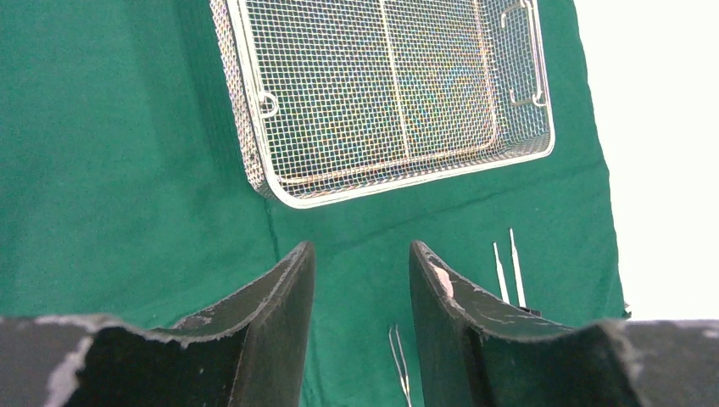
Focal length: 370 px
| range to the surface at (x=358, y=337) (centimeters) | 34.8 |
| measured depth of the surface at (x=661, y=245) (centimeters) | 60.9 |
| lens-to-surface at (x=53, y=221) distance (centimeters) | 22.9 |
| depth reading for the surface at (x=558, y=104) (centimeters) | 55.5 |
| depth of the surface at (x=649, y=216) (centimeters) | 61.2 |
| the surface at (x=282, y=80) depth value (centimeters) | 31.6 |
